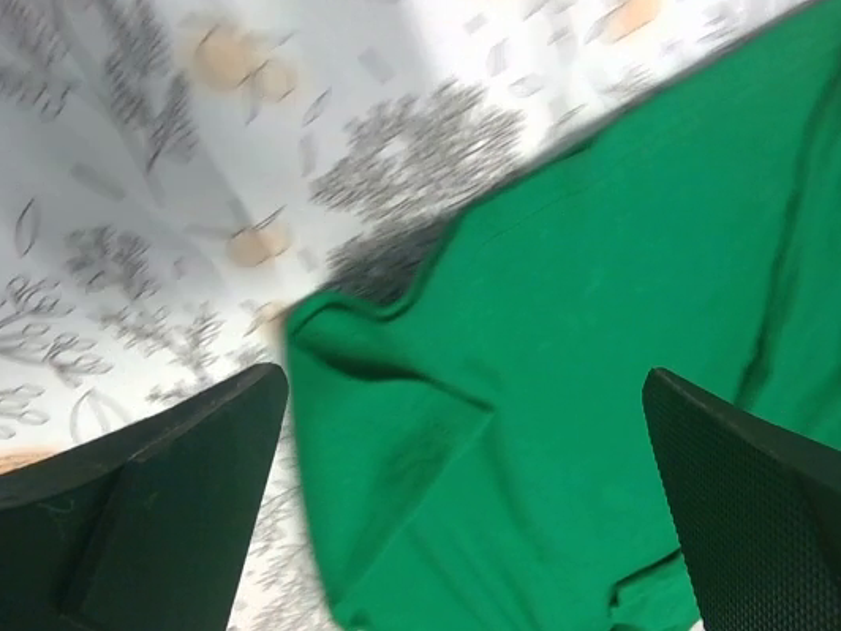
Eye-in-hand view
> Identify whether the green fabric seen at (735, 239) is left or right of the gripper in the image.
Hmm, right.
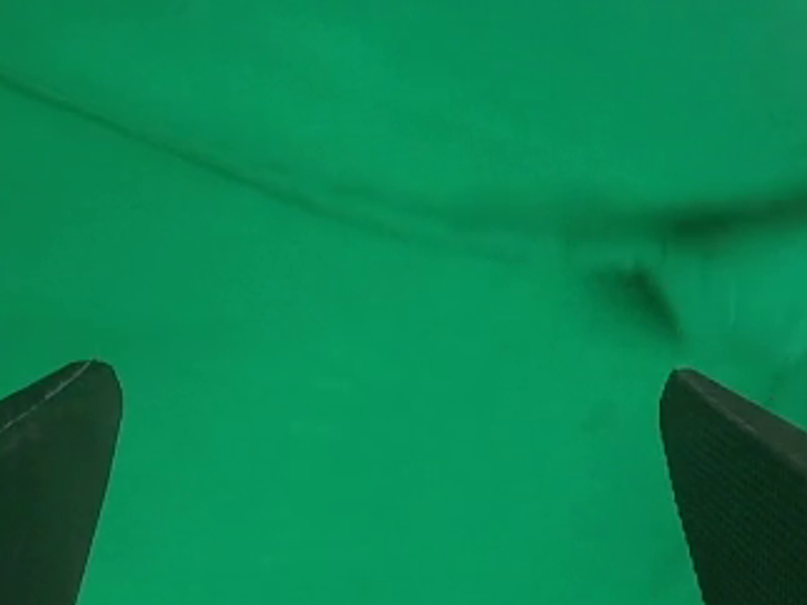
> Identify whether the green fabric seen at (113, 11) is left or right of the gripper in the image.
Hmm, left.
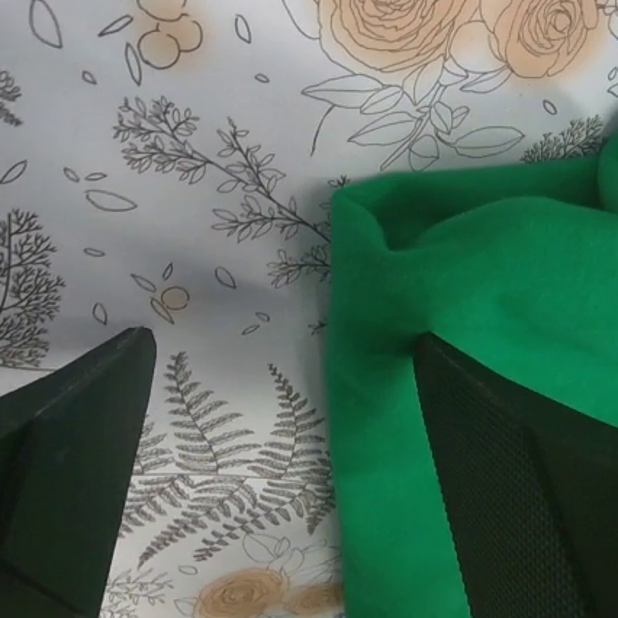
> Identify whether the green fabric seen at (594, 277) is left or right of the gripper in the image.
Hmm, right.
